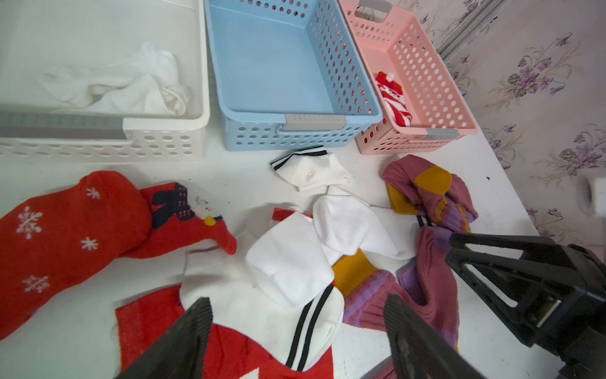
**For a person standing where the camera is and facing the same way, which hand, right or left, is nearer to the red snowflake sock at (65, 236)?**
left

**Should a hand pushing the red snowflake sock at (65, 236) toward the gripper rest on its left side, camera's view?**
yes

